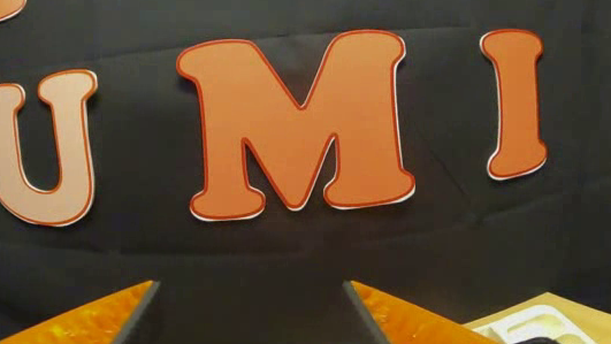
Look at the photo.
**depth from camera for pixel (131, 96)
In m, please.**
0.558 m, roughly.

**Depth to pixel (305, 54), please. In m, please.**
Roughly 0.568 m.

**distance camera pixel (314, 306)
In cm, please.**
About 64.2 cm from the camera.

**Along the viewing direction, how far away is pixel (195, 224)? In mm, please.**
The camera is 592 mm from pixel (195, 224).

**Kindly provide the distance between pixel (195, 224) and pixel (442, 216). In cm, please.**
Straight line: 43.6 cm.

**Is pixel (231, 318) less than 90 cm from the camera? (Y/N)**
Y

